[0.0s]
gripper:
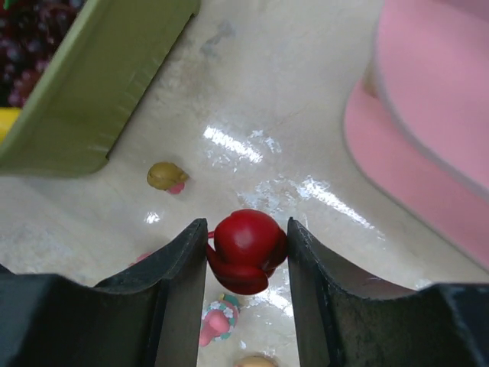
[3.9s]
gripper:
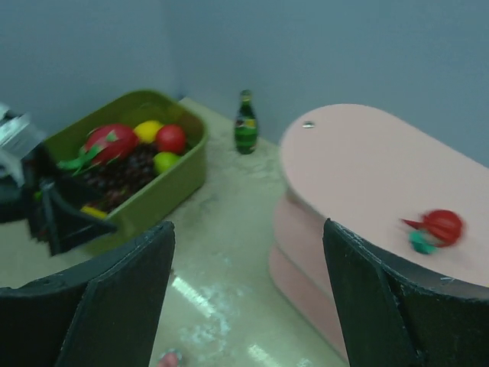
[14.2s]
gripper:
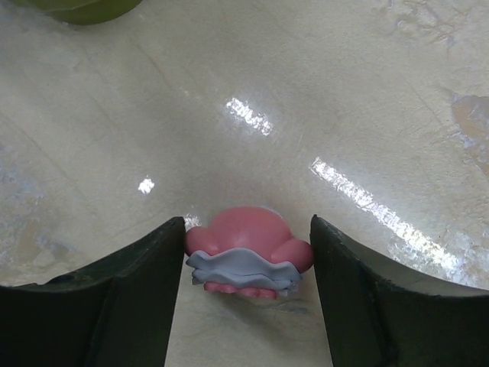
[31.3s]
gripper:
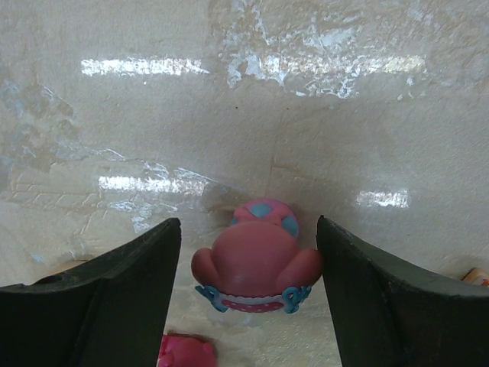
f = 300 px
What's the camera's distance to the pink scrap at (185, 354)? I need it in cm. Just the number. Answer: 18.2
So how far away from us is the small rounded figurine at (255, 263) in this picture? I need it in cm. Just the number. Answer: 11.8
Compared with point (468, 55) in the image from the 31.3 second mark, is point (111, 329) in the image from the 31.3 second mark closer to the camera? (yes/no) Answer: Yes.
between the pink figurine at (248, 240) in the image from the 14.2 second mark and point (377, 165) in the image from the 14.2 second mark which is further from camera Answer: point (377, 165) in the image from the 14.2 second mark
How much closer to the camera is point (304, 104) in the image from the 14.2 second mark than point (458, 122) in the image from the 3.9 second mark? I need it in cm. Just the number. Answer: 33.6
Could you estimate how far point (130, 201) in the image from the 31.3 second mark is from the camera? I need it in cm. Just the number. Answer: 17.9
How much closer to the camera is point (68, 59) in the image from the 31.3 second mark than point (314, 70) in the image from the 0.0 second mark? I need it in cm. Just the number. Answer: 22.2
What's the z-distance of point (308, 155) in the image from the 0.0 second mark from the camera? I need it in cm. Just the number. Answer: 37.7
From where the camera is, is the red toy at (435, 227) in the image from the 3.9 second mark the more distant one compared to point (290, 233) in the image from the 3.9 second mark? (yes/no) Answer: No.
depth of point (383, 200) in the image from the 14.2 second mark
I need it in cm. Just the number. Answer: 16.7
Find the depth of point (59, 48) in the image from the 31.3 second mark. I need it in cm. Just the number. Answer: 16.2
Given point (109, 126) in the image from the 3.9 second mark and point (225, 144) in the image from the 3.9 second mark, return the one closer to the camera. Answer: point (109, 126) in the image from the 3.9 second mark
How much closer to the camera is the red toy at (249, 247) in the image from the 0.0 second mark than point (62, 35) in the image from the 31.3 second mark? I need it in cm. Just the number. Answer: 3.1
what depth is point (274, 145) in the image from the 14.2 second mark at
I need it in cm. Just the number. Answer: 17.5
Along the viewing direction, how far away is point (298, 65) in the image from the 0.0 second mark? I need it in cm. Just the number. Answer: 38.8
